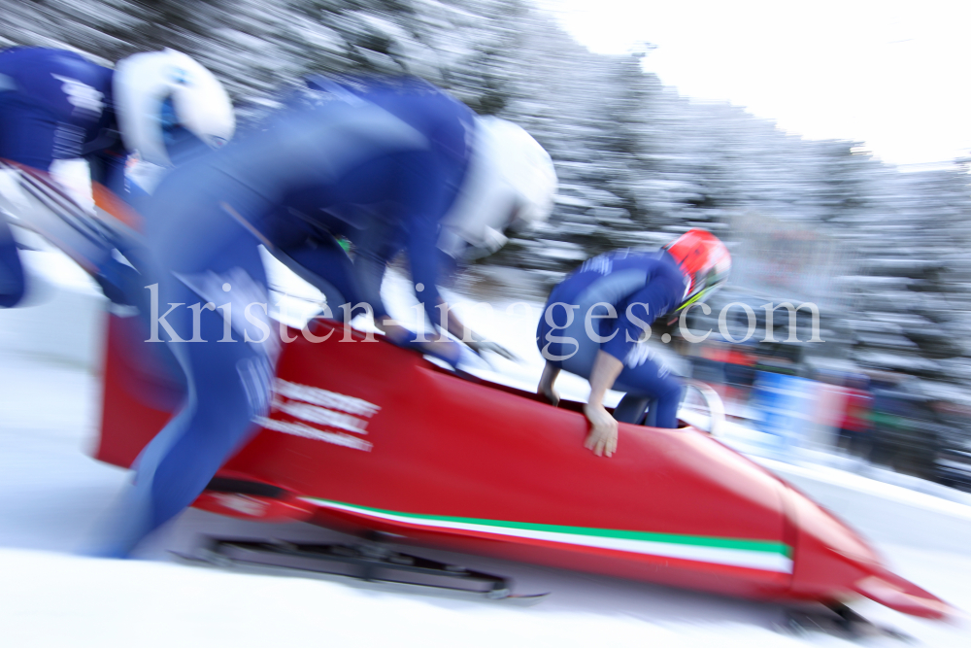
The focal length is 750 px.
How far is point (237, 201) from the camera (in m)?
1.694
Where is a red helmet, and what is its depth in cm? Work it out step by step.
Position in the image: (700, 263)
Endpoints: (695, 229), (706, 298)
Apparent size = √((706 - 695)² + (298 - 229)²) = 70 px
Actual size ≈ 20.9 cm
Depth = focal length × actual size / apparent size = 750 × 20.9 / 70 = 223.9 cm
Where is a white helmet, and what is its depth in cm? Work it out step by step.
Position in the image: (499, 187)
Endpoints: (456, 256), (528, 133)
Apparent size = √((528 - 456)² + (256 - 133)²) = 143 px
Actual size ≈ 35.8 cm
Depth = focal length × actual size / apparent size = 750 × 35.8 / 143 = 187.8 cm
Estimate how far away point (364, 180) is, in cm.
180.1
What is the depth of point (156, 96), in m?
2.108
